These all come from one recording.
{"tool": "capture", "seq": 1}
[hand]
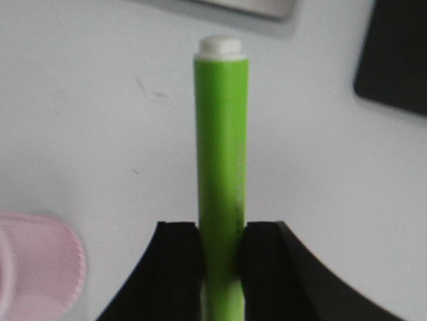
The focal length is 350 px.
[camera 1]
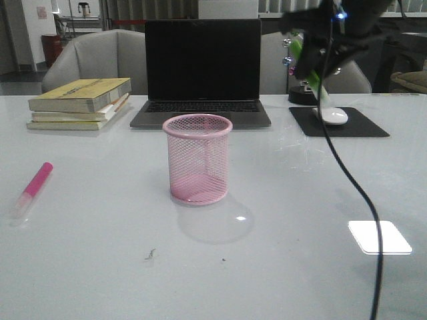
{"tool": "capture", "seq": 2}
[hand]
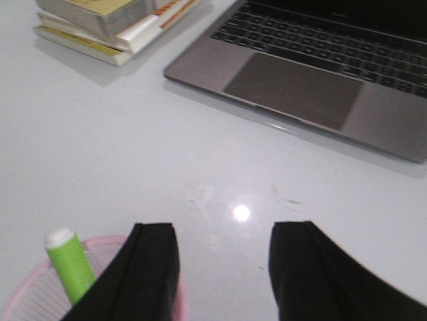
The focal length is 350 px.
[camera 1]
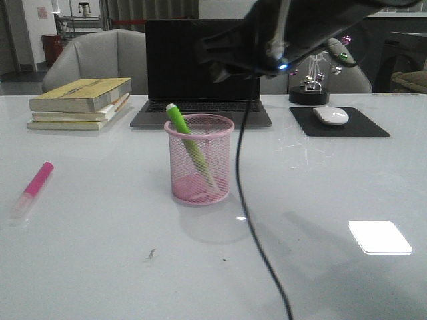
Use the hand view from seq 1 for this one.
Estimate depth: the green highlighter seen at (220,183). ~9.6 cm
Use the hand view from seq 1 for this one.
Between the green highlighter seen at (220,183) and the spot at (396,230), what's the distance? ~21.0 cm
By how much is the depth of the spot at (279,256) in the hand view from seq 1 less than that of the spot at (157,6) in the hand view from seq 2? 36.0 cm
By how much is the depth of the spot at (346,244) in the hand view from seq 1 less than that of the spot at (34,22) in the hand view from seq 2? 27.0 cm
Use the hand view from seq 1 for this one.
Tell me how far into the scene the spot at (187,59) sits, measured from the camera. ~29.9 cm
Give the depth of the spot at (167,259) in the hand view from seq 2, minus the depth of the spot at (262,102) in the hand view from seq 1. -19.3 cm
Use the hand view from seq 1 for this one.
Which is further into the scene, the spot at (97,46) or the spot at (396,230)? the spot at (97,46)
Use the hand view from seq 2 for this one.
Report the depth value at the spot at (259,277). ~27.9 cm
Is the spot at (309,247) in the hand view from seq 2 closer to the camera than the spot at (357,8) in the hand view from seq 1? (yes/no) yes
